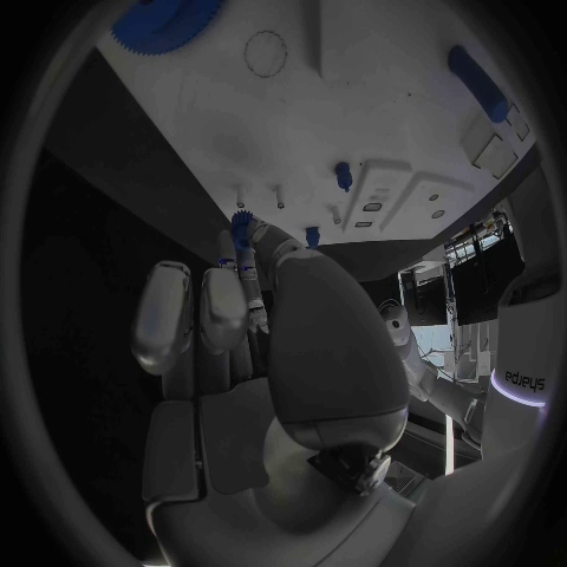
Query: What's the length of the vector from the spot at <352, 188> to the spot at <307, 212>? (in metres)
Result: ~0.062 m
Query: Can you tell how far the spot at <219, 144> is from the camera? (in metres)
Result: Approximately 0.100 m.
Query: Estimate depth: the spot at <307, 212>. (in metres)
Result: Roughly 0.193 m from the viewpoint.
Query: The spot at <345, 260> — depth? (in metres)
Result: It's roughly 0.378 m from the lens.
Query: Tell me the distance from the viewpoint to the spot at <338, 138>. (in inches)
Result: Somewhere near 4.0 in.
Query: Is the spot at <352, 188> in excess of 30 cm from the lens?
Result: no
